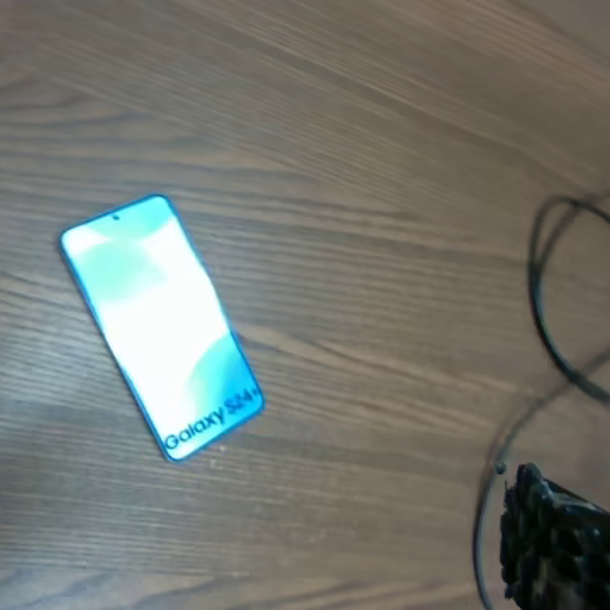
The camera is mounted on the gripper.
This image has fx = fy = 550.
is the phone at pixel (131, 253) on the gripper's right side
Reply YES or NO.
NO.
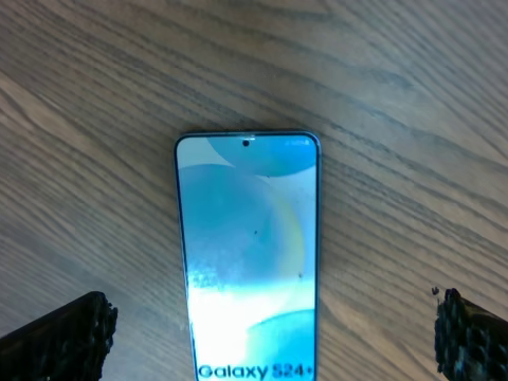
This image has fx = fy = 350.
is the phone at pixel (249, 173) on the gripper's right side
Reply YES or NO.
NO.
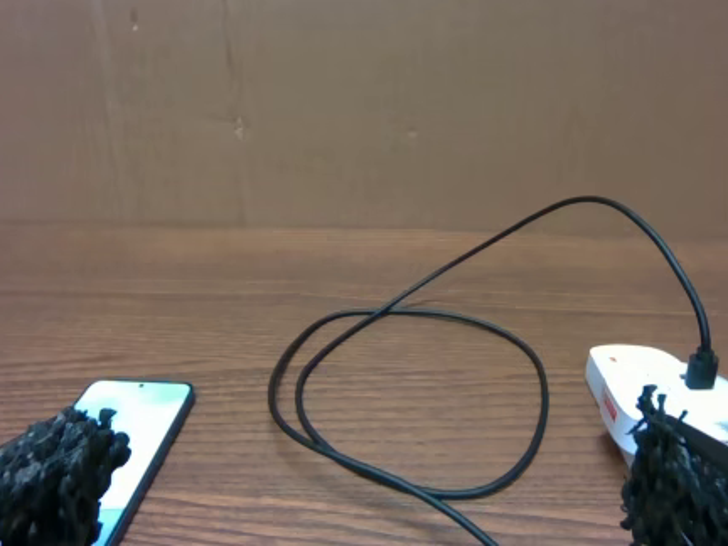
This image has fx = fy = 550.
is the phone at pixel (150, 403) on the gripper's right side
Reply YES or NO.
NO.
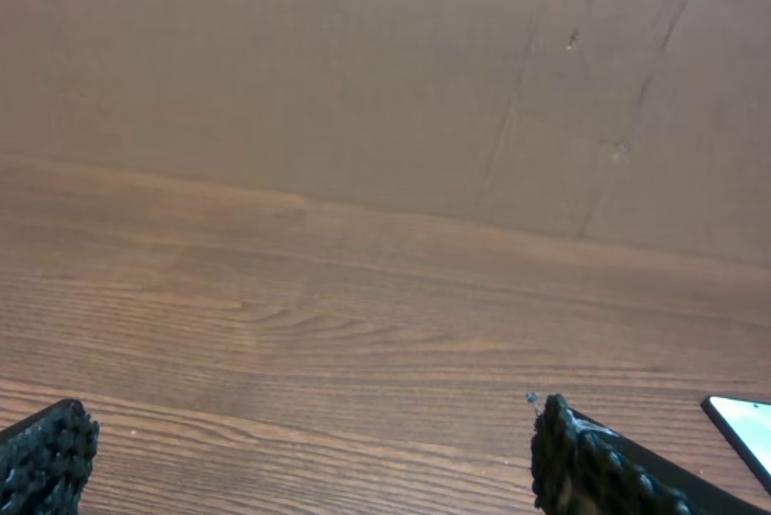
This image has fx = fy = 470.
is the phone at pixel (745, 419) on the gripper's right side
Reply YES or NO.
YES.
